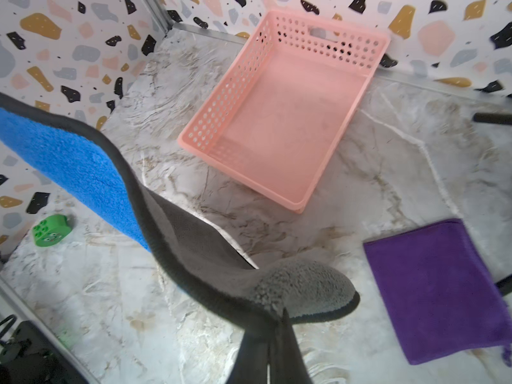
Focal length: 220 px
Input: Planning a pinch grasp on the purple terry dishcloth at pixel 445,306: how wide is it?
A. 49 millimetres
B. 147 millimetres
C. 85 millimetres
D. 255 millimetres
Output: B
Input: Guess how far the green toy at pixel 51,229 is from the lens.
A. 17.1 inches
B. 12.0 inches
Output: A
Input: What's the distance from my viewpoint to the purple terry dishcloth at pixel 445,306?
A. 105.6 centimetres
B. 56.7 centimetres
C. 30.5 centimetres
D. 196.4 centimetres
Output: C
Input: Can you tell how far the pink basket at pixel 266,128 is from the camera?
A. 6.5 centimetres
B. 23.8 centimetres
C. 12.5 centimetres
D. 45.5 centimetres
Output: D
